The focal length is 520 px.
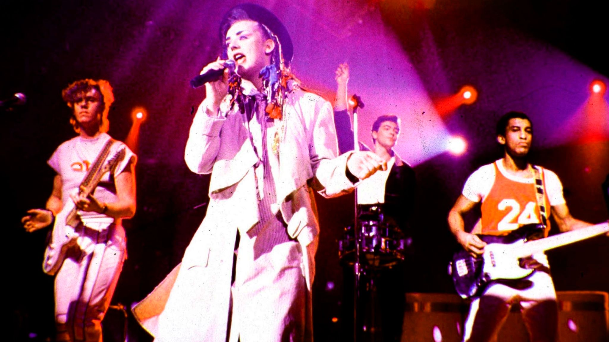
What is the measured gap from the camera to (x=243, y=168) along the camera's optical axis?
2.23 metres

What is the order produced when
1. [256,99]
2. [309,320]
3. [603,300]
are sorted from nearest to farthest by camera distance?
[309,320], [256,99], [603,300]

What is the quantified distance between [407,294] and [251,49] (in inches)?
75.9

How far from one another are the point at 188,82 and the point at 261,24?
97cm

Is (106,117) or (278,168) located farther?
(106,117)

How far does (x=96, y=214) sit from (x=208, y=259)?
1193mm

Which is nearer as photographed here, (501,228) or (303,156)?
(303,156)

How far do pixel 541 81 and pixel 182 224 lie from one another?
2917 mm

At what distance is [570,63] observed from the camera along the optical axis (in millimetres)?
4047

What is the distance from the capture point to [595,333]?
3.07m

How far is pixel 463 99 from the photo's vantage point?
4055 mm

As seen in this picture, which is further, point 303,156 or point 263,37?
point 263,37

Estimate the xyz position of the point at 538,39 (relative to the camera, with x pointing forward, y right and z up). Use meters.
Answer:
(4.04, 1.83, 1.03)

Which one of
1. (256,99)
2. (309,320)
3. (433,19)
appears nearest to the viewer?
(309,320)

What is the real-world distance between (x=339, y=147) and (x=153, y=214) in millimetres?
1339

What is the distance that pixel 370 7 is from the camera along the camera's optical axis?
3777 mm

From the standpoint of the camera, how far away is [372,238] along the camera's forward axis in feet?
10.1

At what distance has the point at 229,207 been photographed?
2.21m

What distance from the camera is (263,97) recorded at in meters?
2.51

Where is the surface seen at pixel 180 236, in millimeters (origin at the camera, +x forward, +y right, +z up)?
(3375, -811, -428)

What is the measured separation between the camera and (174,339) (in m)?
2.05

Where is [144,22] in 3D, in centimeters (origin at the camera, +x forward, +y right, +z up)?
(358, -111, 103)

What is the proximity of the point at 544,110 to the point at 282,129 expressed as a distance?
2.59 metres
